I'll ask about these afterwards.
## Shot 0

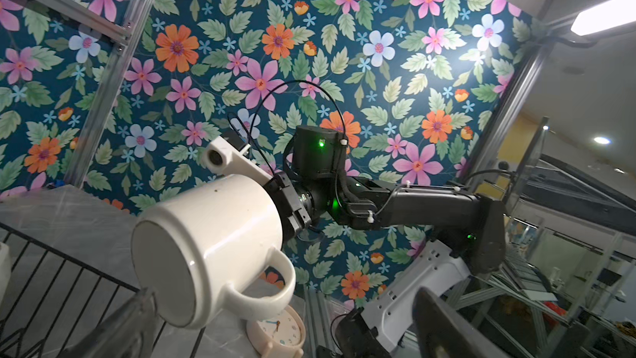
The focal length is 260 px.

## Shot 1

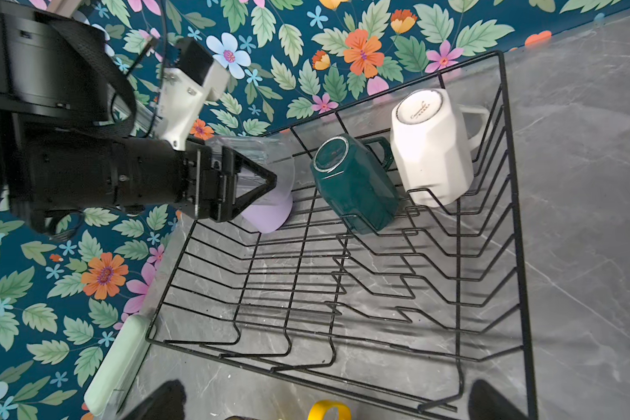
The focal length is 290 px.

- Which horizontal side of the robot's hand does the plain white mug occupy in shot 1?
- Right.
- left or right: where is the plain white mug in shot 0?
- Left.
